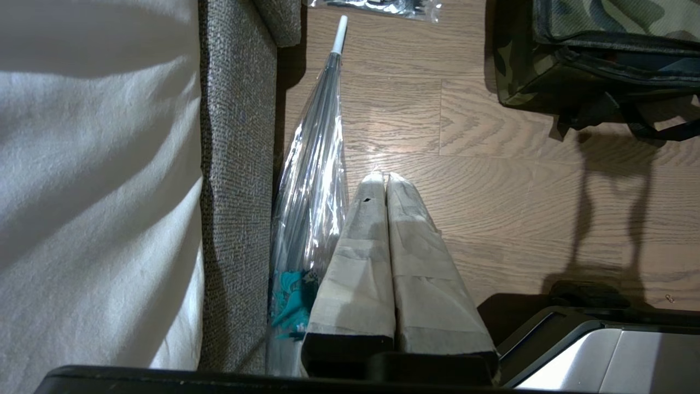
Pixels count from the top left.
Say whether point <40, 138> sits closer to the lens than point <500, 271> does.
(A) Yes
(B) No
(A)
Which of the two, point <458, 30> or point <614, 340>, is further from the camera?
(A) point <614, 340>
(B) point <458, 30>
(B)
Judge whether point <65, 91> lies more than 60 mm away from the camera.
(A) No
(B) Yes
(B)
Estimate the distance between the camera and point <512, 46>.
(A) 2463 mm
(B) 525 mm
(C) 878 mm
(D) 1471 mm
(B)
How far does the camera sit from point <124, 141>?
(A) 180 mm
(B) 265 mm
(A)
Any idea how far point <512, 46> is from point <124, 141>?
(A) 839 mm
(B) 1316 mm
(C) 535 mm
(C)
How far from point <614, 340> is point <458, 30>?
(A) 1091 mm
(B) 2343 mm
(C) 5034 mm
(D) 508 mm
(D)
